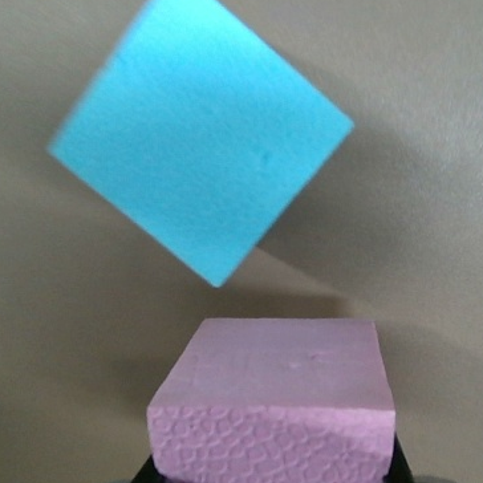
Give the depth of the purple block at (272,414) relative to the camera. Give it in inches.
Estimated at 4.8 in.

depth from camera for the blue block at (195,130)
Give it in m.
0.129 m or so.

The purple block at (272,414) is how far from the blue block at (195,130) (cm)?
About 7.2 cm.

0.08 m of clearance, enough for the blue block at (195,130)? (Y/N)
Y.

